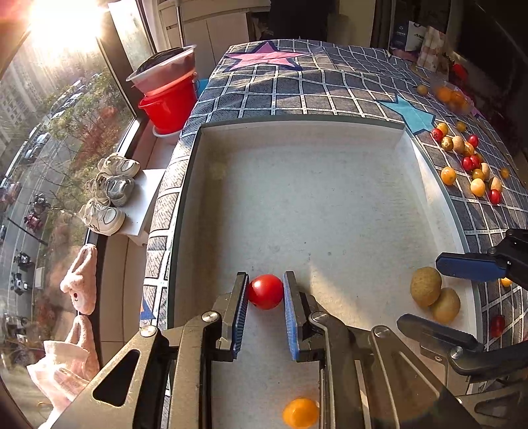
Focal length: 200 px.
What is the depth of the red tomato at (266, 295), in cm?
11.7
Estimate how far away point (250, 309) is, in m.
0.125
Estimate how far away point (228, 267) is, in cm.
13.9
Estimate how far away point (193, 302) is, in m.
0.120
